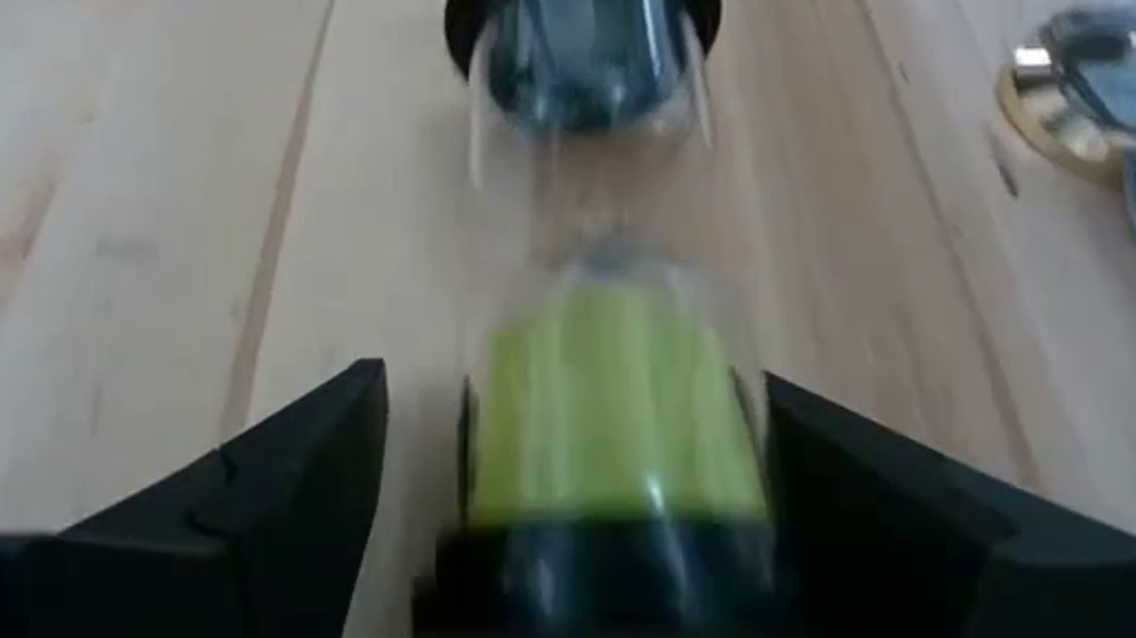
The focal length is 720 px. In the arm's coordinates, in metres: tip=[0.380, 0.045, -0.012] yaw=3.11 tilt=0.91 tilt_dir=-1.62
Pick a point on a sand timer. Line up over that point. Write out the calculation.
Sand timer: pixel (610, 337)
Where the gripper would land: (561, 398)
Error right in the image: about 0.003 m
Error up in the image: about -0.003 m
Image right, in the arm's axes = (cos(yaw), sin(yaw)) = (cos(3.11), sin(3.11)) = (-1.000, 0.032)
Image up, in the arm's axes = (-sin(yaw), cos(yaw)) = (-0.032, -1.000)
Move = error right * image right + error up * image up = 0.003 * (-1.000, 0.032) + (-0.003) * (-0.032, -1.000) = (-0.003, 0.003) m
Target = tip + move = (0.380, 0.045) + (-0.003, 0.003) = (0.377, 0.048) m
Length of the move = sqrt((-0.003)^2 + 0.003^2) = 0.004 m
Lined up to begin with (within 0.02 m)? 0.004 < 0.02, so yes
